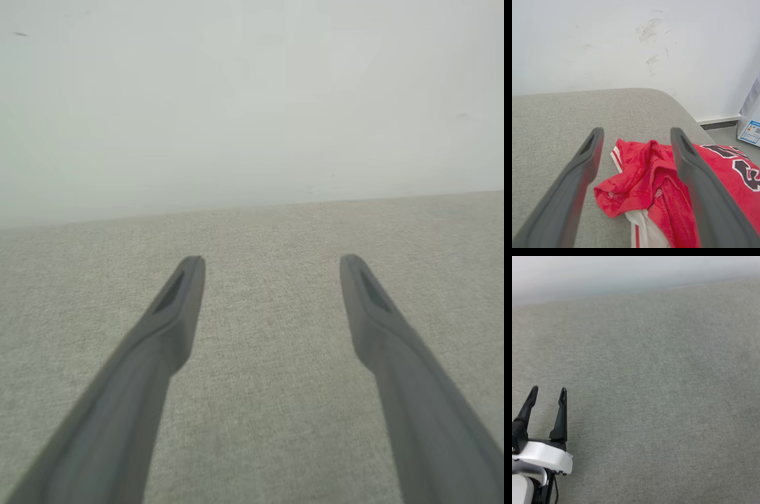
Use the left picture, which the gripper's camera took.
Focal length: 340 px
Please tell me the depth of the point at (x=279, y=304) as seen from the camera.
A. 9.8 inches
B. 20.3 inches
A
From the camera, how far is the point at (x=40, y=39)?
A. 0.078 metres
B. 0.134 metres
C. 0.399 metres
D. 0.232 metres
C
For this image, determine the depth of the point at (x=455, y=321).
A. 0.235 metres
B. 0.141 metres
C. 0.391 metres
A
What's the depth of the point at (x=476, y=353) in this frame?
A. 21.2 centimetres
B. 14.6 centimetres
A
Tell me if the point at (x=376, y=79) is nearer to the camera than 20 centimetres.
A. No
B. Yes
A
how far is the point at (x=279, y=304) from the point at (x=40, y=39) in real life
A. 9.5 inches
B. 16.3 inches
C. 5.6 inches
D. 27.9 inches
B
